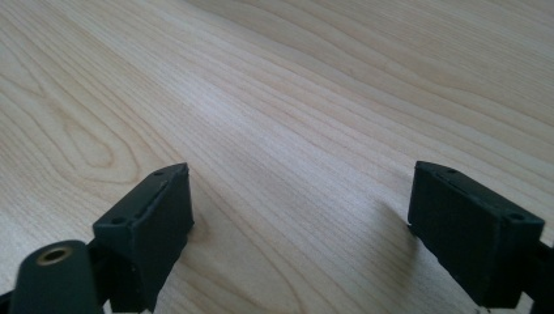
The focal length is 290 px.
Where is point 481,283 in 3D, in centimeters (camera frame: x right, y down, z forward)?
(4.6, 2.8, 6.3)

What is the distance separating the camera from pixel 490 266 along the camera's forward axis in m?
0.060

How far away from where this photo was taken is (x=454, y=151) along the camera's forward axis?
4.80 inches

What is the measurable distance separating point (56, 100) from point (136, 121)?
4.0 centimetres

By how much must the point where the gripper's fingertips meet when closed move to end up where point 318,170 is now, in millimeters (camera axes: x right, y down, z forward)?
(8, -1, 2)

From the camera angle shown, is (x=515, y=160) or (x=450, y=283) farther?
(x=515, y=160)

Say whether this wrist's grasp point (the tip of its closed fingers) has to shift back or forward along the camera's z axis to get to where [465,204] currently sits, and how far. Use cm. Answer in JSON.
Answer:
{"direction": "back", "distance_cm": 4.6}

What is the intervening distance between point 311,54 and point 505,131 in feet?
0.320

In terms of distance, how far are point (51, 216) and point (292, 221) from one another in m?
0.086

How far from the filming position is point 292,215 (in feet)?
0.344

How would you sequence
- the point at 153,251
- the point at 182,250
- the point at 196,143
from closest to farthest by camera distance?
the point at 153,251 < the point at 182,250 < the point at 196,143

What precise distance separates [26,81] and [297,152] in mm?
130

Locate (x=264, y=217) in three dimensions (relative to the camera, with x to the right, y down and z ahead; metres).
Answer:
(-0.004, 0.022, 0.104)

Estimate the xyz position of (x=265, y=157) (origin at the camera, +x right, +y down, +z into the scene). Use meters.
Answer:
(-0.004, 0.000, 0.117)

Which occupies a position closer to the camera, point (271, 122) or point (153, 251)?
point (153, 251)

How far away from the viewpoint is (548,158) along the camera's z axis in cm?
12.2

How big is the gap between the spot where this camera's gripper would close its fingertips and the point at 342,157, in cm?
2.1

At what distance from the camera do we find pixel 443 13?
6.66 inches

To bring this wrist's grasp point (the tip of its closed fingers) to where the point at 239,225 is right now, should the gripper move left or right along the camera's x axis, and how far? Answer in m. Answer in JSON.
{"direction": "left", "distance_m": 0.022}

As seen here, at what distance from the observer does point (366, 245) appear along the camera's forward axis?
0.101 meters

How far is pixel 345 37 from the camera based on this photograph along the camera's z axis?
15.6cm

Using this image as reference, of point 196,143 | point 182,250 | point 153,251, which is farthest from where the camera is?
point 196,143

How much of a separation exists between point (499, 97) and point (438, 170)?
0.094 meters

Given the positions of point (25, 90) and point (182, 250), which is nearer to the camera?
point (182, 250)

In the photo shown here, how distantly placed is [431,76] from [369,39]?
38 mm

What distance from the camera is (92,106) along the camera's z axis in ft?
0.412

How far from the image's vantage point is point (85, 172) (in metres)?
0.110
